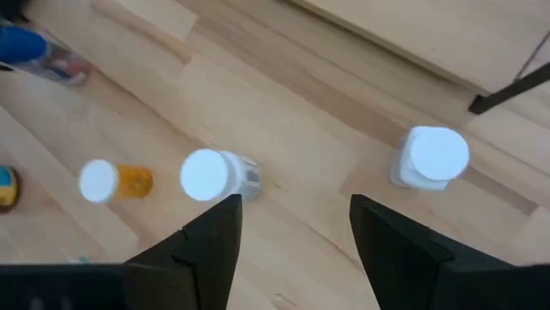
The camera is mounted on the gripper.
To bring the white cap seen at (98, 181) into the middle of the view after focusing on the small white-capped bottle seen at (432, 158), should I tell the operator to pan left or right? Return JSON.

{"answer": "left"}

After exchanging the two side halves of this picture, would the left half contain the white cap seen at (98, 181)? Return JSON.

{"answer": "no"}

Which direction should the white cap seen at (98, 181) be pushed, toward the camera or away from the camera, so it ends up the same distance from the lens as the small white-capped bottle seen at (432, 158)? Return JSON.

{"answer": "toward the camera"}

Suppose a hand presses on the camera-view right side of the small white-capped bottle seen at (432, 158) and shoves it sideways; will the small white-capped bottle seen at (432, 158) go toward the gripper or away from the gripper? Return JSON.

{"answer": "toward the gripper"}

